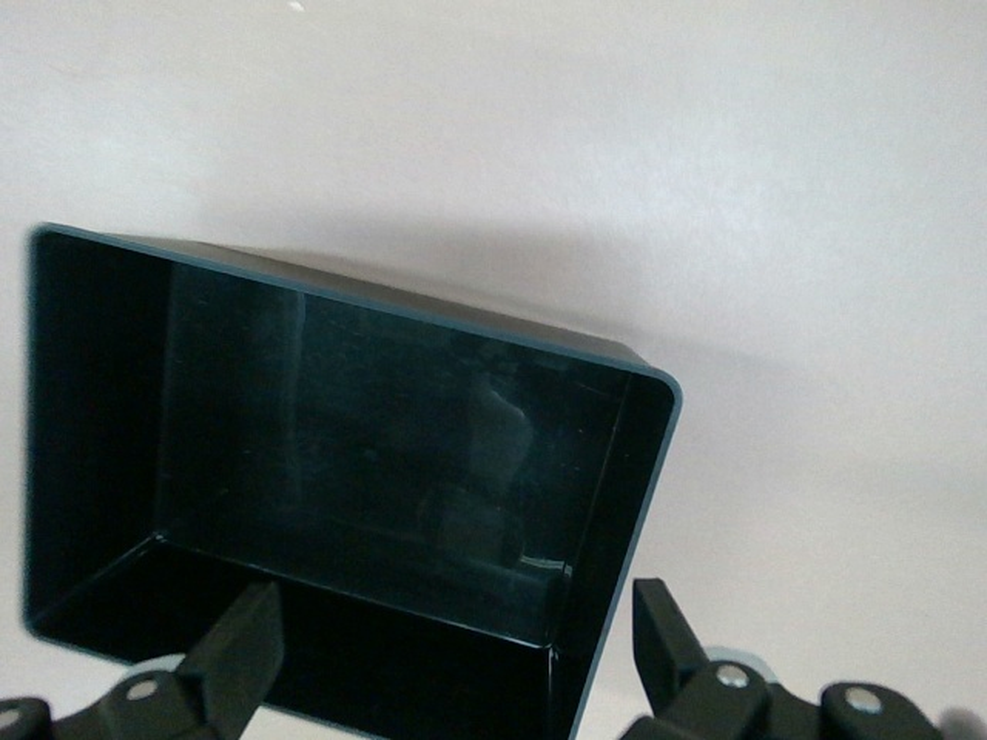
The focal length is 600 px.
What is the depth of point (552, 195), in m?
0.350
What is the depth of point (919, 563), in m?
0.371
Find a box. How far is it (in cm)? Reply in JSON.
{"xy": [434, 466], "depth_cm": 39.7}
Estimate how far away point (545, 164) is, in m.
0.347
